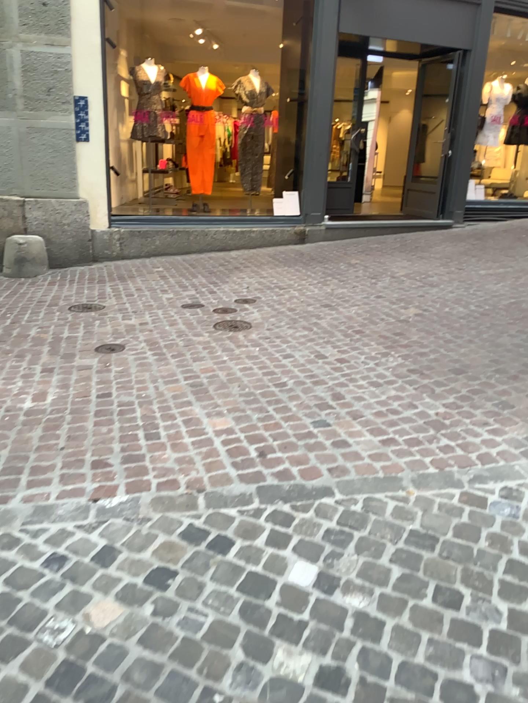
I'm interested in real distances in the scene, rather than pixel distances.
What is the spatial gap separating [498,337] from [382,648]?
2810mm

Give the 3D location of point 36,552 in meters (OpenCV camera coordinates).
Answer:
(-0.75, 0.68, 1.91)

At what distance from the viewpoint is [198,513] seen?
211cm

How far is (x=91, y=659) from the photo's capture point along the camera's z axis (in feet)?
5.07

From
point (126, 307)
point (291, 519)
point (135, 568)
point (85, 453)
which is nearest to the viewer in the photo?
point (135, 568)

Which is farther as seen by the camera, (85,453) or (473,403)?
(473,403)

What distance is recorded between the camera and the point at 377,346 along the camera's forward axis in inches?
151

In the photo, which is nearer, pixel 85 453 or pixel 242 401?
pixel 85 453

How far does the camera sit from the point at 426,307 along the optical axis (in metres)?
4.67

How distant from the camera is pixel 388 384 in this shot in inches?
127

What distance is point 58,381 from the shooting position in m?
3.32

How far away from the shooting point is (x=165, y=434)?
2697 mm

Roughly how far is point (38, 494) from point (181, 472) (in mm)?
549

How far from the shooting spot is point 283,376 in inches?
132

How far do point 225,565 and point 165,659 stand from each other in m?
0.37

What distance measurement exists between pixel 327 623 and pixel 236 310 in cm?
326

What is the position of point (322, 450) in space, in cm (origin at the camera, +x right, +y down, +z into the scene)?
(26, 47, 255)

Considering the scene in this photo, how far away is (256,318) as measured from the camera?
448cm

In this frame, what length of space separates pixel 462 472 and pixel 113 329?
109 inches

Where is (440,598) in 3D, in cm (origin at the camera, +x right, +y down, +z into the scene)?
(53, 76, 174)

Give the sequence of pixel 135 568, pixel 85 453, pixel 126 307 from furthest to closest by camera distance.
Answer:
pixel 126 307 > pixel 85 453 > pixel 135 568

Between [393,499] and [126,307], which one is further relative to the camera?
[126,307]

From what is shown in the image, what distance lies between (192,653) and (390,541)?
0.77 metres
